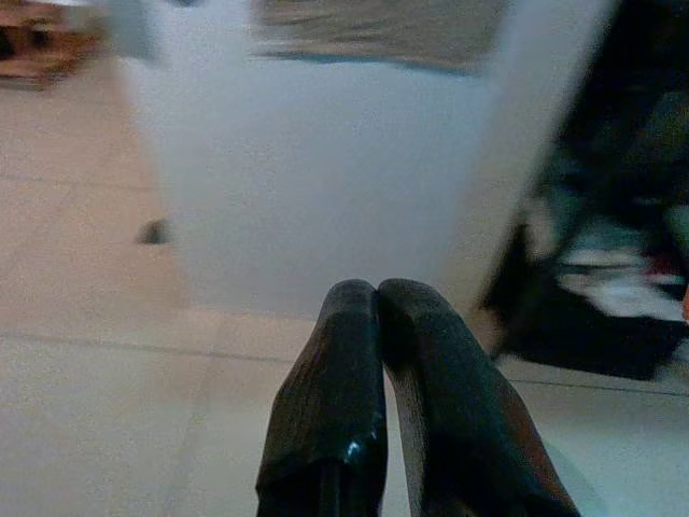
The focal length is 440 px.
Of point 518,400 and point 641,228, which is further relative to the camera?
point 641,228

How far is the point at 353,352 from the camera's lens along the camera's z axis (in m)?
0.07

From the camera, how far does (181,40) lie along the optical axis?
1.875ft

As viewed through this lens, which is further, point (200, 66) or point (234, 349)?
point (234, 349)

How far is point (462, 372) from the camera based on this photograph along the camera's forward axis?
0.06 m

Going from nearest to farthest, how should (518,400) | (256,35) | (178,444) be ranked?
(518,400)
(256,35)
(178,444)

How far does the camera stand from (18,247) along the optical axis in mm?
964

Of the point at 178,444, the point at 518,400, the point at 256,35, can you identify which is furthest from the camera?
the point at 178,444

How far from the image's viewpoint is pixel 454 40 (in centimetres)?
55.0

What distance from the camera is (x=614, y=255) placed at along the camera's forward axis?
87.3 cm

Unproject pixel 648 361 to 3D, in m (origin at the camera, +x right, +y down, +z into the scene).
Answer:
(0.623, 0.213, 0.908)

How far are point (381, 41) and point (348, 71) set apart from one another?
59mm

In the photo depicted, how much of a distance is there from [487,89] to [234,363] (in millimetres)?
640

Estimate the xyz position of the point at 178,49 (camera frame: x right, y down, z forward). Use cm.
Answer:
(-22.8, -28.0, 58.0)

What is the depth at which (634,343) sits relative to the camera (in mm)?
886

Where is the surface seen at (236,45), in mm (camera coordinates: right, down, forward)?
(-148, -279, 572)

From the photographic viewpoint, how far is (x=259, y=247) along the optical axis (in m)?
0.84

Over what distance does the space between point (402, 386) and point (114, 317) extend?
3.065ft

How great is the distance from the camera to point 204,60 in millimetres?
589

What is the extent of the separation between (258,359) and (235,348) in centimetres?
5.3

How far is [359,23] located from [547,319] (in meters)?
0.67

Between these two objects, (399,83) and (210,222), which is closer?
(399,83)
